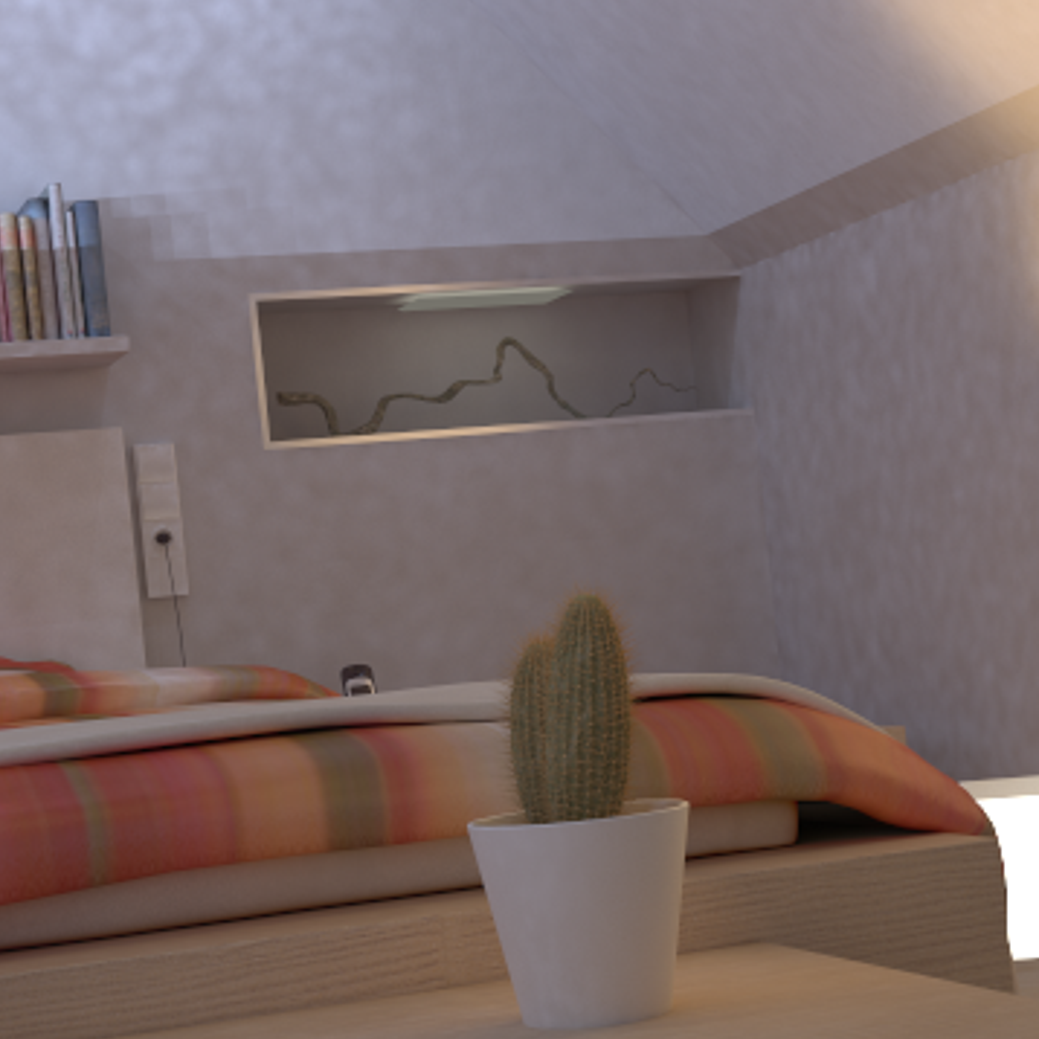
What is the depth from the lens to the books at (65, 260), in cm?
467.6
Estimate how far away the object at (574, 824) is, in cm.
166.0
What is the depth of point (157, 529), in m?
4.82
